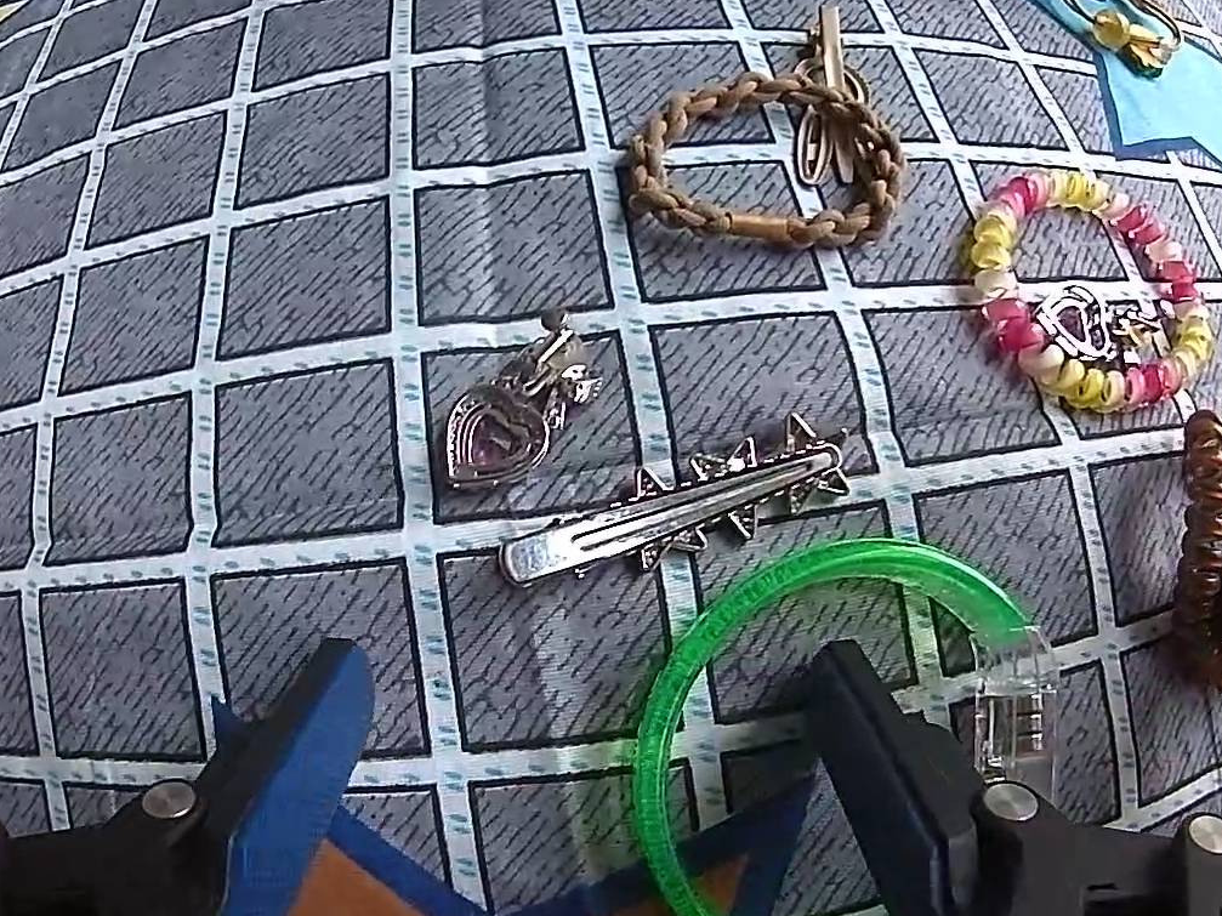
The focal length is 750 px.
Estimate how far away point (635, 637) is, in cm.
12.3
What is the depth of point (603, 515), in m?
0.12
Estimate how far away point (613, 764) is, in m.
0.12
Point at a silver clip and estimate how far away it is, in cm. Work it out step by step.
Position in the image: (657, 521)
Opposite edges: (502, 573), (840, 451)
Apparent span = √((840 − 502)² + (573 − 451)²) = 359 px
Actual span ≈ 6.3 cm
Distance = focal length × actual span ÷ apparent span = 750 × 6.3 ÷ 359 = 13.2 cm
